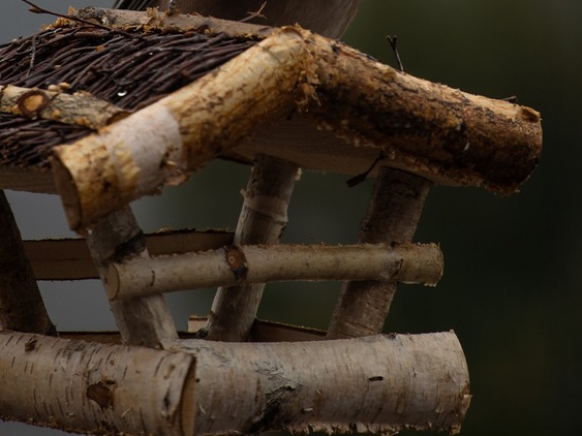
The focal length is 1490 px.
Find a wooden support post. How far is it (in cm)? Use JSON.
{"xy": [254, 231], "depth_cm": 73.9}
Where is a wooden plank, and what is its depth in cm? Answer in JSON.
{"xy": [75, 253], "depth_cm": 77.1}
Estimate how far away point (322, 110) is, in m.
0.62
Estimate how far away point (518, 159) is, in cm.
68.3
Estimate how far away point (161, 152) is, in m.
0.56
